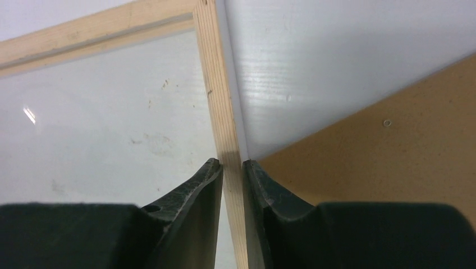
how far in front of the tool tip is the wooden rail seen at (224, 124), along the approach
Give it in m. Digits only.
0.030
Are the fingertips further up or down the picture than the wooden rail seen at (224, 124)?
down
